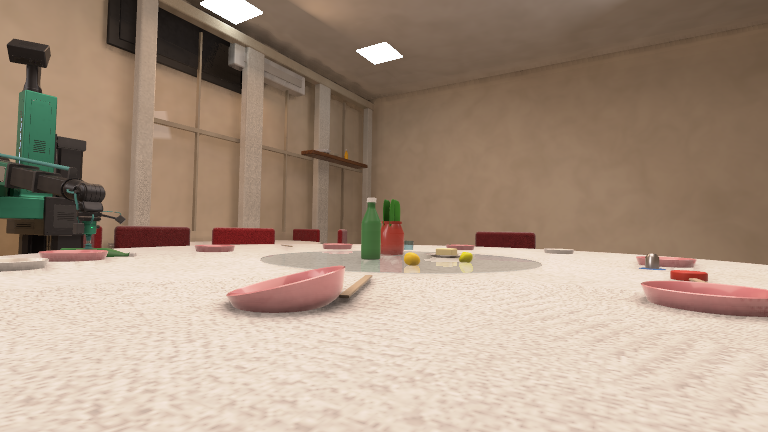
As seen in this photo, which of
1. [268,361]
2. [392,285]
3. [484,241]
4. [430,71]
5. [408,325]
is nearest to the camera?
[268,361]

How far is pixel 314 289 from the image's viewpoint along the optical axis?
0.492 m

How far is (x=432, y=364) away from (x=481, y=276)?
0.637m

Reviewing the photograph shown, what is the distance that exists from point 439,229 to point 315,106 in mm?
2557

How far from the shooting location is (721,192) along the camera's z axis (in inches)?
164.74

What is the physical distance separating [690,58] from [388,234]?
4.843 m

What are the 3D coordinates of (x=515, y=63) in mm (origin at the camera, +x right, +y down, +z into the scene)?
(1763, -2045, 5122)

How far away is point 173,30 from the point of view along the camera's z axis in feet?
11.892

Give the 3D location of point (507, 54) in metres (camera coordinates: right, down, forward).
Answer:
(1.574, -2.058, 4.866)

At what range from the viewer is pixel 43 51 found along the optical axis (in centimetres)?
160.6

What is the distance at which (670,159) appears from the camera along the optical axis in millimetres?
4428

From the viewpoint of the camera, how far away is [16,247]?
2699 mm

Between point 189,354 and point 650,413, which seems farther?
point 189,354

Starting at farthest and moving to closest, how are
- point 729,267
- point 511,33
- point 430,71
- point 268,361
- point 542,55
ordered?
point 430,71 → point 542,55 → point 511,33 → point 729,267 → point 268,361

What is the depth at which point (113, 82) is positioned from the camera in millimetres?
3257

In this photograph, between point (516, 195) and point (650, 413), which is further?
point (516, 195)

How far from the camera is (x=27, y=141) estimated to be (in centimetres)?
162.7

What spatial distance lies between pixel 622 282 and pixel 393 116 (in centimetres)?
583.3

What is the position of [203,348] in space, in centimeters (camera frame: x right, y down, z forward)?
(-15.9, 11.6, 33.6)

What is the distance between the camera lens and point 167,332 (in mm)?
385

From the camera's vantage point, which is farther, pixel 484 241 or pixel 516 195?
pixel 516 195

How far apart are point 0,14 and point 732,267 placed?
437.1 centimetres

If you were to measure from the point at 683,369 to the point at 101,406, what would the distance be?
1.347 ft
